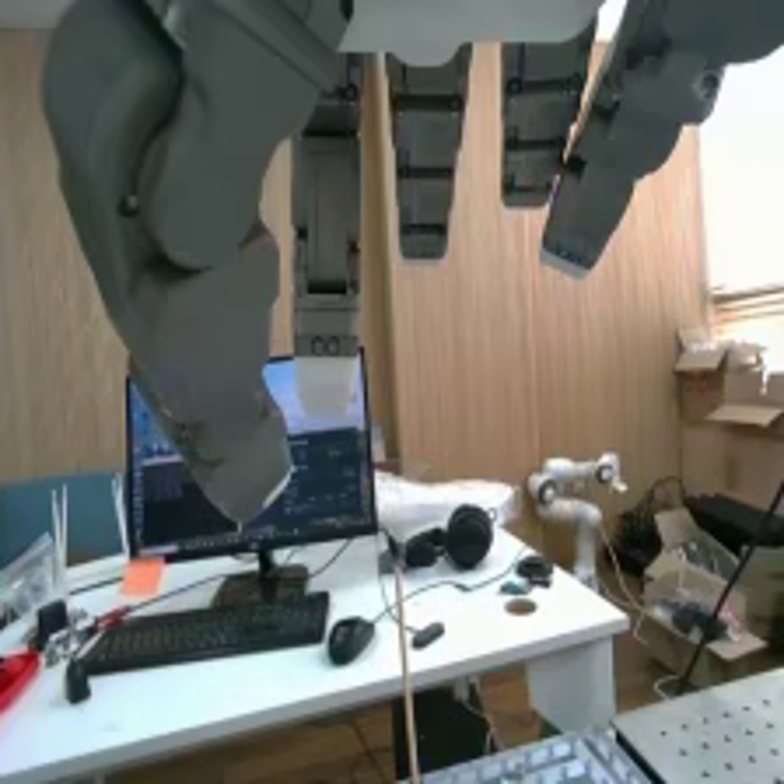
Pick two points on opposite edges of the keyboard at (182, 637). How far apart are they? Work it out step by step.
Physical span ≈ 43.2 cm
Endpoints: (94, 650), (326, 616)
Span in the image = √((326 − 94)² + (650 − 616)²) = 234 px
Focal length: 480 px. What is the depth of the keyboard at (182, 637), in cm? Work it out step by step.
Depth = focal length × physical span / span in the image = 480 × 43.2 / 234 = 88.6 cm
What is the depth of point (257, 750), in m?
1.767
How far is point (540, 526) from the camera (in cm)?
282.0
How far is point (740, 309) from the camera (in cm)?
295.8
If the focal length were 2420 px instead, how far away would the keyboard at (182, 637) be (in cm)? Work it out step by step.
Depth = focal length × physical span / span in the image = 2420 × 43.2 / 234 = 446.8 cm
